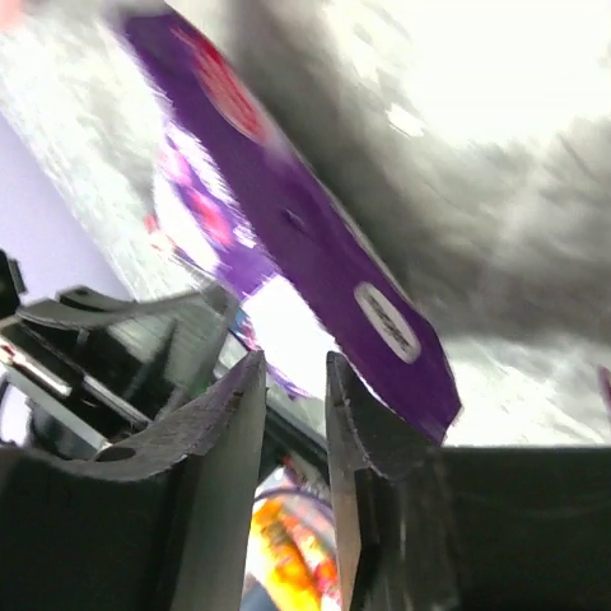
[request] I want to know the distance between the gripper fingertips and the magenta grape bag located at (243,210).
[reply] 4.7 centimeters
